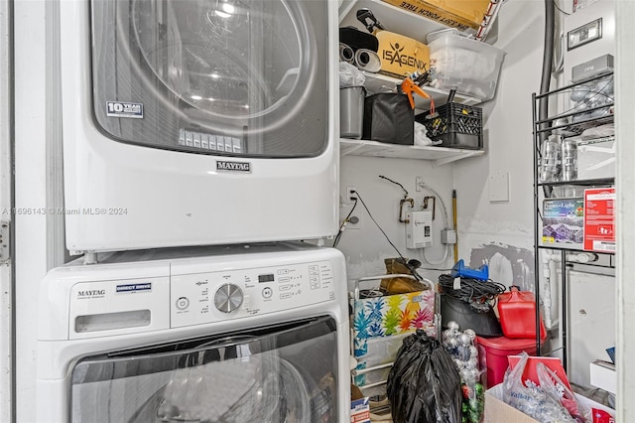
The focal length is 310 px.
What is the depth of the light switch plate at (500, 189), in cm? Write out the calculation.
Edge pixels: (498, 171), (498, 203)
Physical size ≈ 20.9 cm
Size in pixels = 203 − 171 = 32 px
Distance = focal length × physical size / size in pixels = 310 × 20.9 / 32 = 202.5 cm
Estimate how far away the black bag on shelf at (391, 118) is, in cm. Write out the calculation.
Edge pixels: (388, 92), (388, 143)
Physical size ≈ 28.0 cm
Size in pixels = 143 − 92 = 51 px
Distance = focal length × physical size / size in pixels = 310 × 28.0 / 51 = 170.2 cm
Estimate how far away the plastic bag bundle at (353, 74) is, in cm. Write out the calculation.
Edge pixels: (338, 74), (364, 74)
Physical size ≈ 13.0 cm
Size in pixels = 364 − 338 = 26 px
Distance = focal length × physical size / size in pixels = 310 × 13.0 / 26 = 155.0 cm
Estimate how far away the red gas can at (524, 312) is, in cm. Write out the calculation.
Edge pixels: (514, 285), (514, 338)
Physical size ≈ 29.0 cm
Size in pixels = 338 − 285 = 53 px
Distance = focal length × physical size / size in pixels = 310 × 29.0 / 53 = 169.6 cm
